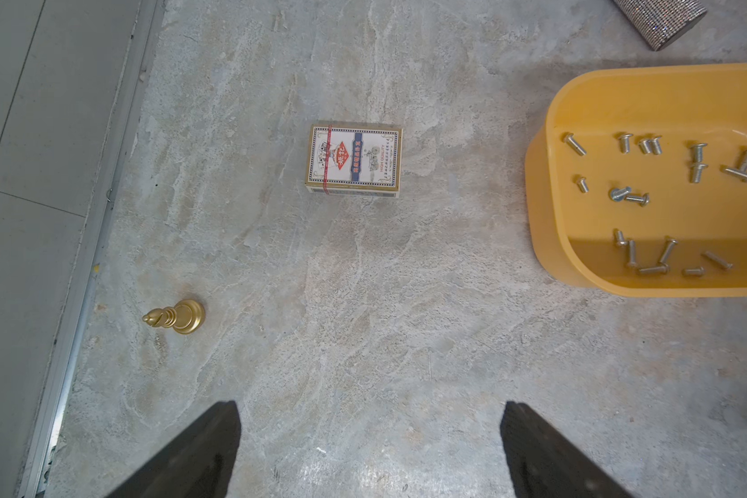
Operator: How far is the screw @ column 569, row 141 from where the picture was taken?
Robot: 0.281 m
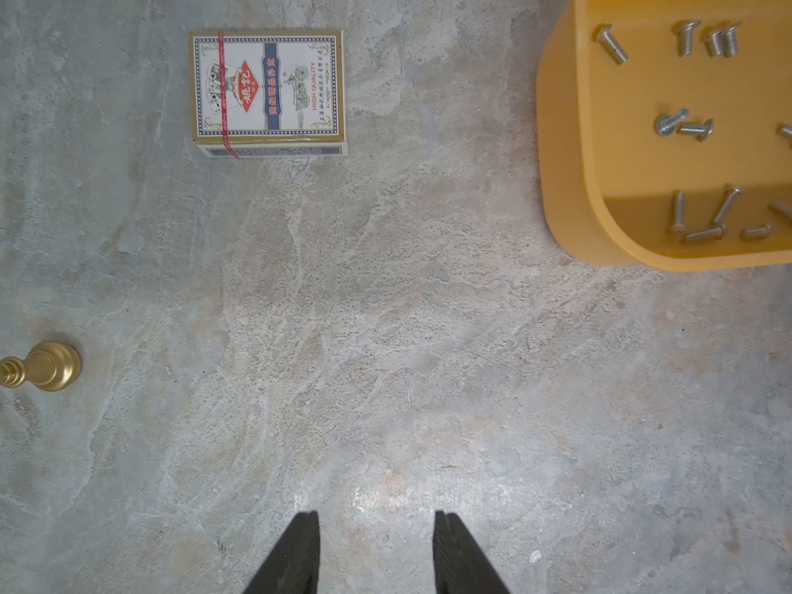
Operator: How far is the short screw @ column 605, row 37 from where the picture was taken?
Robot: 0.210 m
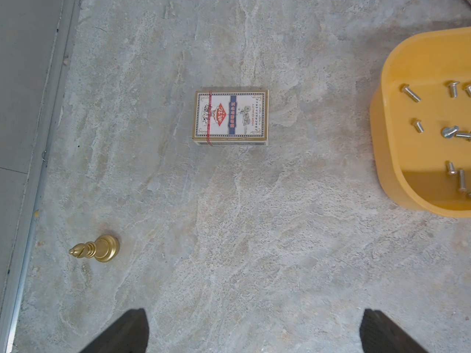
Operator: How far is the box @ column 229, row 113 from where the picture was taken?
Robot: 0.283 m
